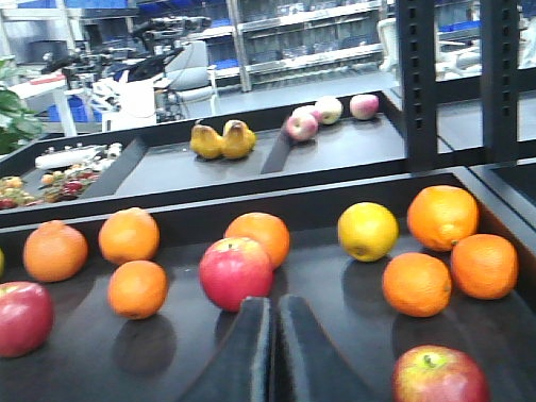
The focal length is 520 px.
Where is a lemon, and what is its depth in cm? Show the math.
Pixel: (368, 227)
Edges: (346, 209), (388, 251)
Span in the image = sqrt((388 - 346)^2 + (251 - 209)^2) = 59 px
Actual span ≈ 8.4 cm
Depth = focal length * actual span / span in the image = 520 * 8.4 / 59 = 74.0 cm
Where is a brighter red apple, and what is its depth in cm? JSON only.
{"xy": [440, 390], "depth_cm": 39.0}
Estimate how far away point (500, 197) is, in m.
0.743
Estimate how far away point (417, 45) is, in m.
0.826
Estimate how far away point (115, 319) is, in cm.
73.0
